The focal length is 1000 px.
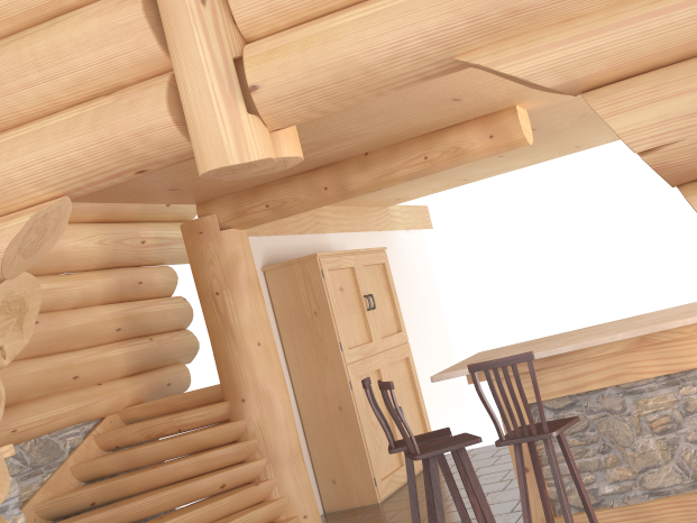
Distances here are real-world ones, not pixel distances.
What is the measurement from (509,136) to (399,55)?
3345 mm

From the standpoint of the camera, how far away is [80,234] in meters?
9.14

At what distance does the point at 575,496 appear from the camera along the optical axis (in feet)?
19.9

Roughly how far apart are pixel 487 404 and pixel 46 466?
431 centimetres

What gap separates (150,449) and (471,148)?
3.69 m

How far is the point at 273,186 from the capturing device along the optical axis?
860cm

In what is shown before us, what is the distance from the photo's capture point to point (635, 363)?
5.85 m

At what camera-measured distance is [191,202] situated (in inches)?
344

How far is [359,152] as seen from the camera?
8201mm

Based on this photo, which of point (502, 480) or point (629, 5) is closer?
point (629, 5)

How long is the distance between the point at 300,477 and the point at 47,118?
4426mm

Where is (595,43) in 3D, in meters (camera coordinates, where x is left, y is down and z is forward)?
(-1.07, -0.95, 4.26)

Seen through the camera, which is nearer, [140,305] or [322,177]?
[322,177]

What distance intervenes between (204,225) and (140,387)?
1736 mm

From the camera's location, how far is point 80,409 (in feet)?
28.4

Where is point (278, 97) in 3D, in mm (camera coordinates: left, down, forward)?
(332, -793, 4866)

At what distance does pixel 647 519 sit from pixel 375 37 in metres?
3.33

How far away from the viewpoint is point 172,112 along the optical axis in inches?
200

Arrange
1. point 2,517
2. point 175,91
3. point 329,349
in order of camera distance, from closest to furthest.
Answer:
point 175,91
point 2,517
point 329,349

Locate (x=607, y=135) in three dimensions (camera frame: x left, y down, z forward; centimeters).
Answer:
(-296, -145, 1120)

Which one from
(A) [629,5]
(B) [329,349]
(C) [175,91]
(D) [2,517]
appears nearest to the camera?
(A) [629,5]

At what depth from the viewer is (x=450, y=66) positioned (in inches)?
183
